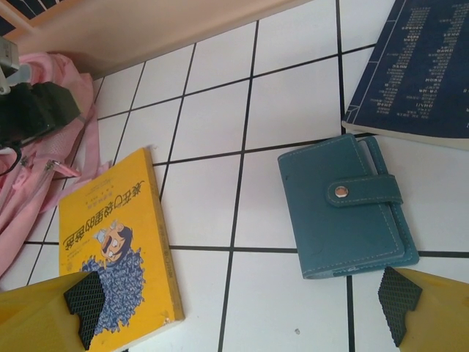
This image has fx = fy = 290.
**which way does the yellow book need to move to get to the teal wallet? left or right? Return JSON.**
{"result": "right"}

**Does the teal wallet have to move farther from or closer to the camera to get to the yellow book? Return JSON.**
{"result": "farther"}

